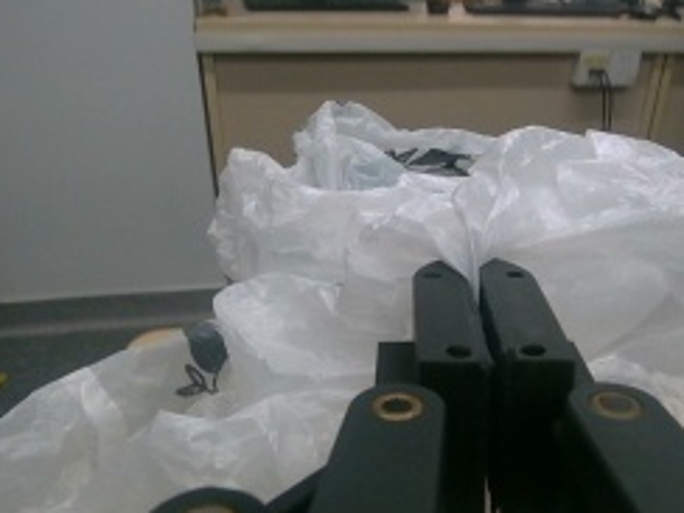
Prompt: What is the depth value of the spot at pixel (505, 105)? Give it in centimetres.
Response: 152.6 centimetres

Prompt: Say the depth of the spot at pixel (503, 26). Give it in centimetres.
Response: 144.4 centimetres

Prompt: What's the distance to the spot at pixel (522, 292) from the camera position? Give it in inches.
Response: 3.7 inches

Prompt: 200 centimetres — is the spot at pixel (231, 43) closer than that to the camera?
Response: Yes

